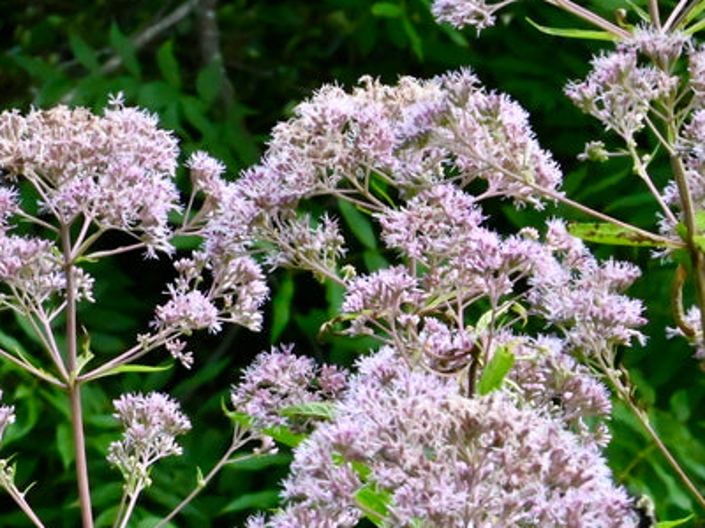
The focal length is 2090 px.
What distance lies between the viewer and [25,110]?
5715mm

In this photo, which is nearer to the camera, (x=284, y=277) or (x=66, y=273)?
(x=66, y=273)

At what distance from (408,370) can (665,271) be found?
8.28ft

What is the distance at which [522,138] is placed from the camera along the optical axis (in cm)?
284

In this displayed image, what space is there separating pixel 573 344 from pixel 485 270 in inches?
7.9

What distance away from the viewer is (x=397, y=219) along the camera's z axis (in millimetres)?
2800

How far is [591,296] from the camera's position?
292cm

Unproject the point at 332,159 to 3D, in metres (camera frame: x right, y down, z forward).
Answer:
(-0.03, -0.15, 2.94)

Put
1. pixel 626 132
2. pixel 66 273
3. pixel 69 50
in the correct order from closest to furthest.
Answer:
pixel 626 132 → pixel 66 273 → pixel 69 50

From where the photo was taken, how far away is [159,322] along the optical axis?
313cm

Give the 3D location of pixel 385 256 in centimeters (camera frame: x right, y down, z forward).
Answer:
(8, -2, 553)

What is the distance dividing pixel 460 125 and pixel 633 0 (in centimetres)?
255

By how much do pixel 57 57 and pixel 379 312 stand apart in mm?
3610

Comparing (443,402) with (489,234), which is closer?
(443,402)

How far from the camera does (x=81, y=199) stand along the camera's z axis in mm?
2981

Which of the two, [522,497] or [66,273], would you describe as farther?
[66,273]

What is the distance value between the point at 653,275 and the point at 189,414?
48.5 inches

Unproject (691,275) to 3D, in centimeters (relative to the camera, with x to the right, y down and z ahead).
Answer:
(46, 2, 292)

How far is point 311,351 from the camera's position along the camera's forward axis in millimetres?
5291

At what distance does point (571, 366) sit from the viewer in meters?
2.80

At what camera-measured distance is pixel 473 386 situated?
267 centimetres

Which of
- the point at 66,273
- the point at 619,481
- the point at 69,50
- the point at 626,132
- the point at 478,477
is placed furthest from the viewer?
the point at 69,50

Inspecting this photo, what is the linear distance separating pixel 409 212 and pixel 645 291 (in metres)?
2.24
